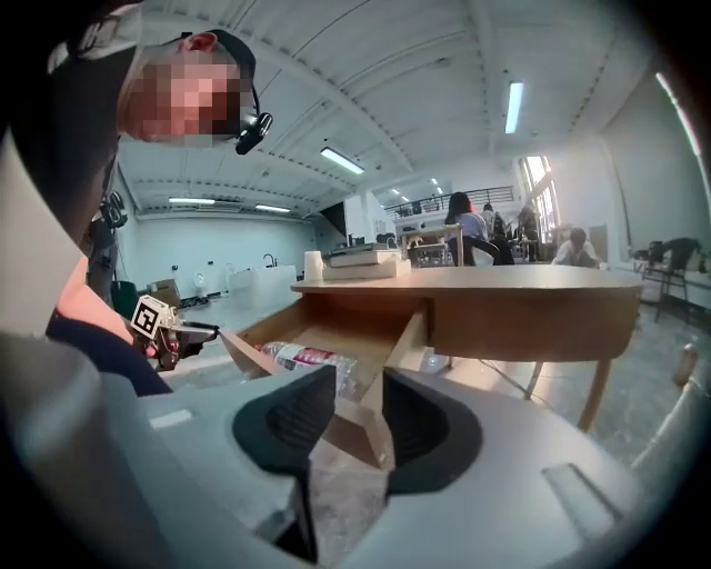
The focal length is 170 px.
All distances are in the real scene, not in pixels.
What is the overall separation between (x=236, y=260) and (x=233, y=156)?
3.420m

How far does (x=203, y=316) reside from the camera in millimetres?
2021

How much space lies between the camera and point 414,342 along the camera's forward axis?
210 millimetres

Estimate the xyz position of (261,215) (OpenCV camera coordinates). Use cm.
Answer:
(-331.4, -244.3, 512.5)

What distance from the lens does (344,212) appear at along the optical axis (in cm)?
524.1

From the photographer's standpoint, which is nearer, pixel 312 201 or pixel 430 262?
pixel 430 262

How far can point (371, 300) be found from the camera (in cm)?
39.6

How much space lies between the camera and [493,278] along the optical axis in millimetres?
272

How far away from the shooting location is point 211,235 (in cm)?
413.8

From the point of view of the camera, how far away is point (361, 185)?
4.542 m

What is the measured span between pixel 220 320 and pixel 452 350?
242.7 centimetres

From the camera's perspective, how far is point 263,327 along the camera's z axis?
363mm

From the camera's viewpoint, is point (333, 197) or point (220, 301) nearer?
point (220, 301)

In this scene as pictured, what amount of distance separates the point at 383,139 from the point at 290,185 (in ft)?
9.299

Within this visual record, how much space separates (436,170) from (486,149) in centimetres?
127.9

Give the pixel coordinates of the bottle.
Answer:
(306,358)

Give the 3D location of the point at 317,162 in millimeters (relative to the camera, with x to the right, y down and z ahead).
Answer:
(-912, -2801, 3285)

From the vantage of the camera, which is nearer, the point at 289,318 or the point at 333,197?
the point at 289,318
